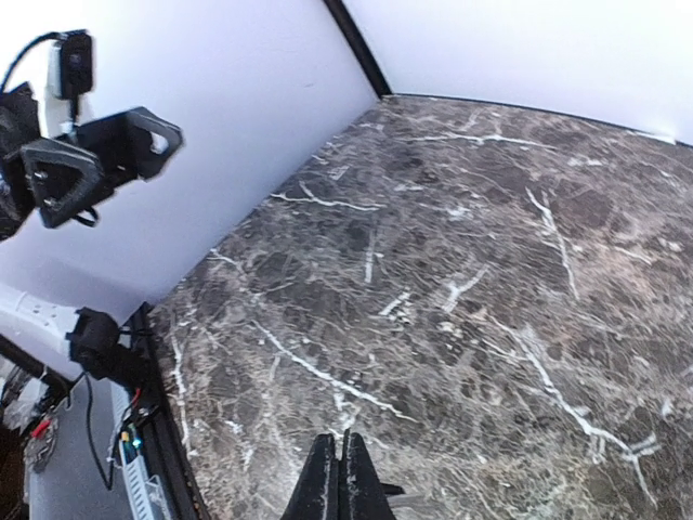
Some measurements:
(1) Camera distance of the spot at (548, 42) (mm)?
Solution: 408 millimeters
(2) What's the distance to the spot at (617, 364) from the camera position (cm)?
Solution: 23.8 centimeters
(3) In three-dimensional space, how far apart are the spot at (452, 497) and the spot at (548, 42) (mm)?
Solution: 567 millimeters
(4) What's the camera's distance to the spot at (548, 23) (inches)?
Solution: 15.1 inches
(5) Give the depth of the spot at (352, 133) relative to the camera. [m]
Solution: 0.730 meters
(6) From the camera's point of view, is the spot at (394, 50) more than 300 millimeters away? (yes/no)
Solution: Yes
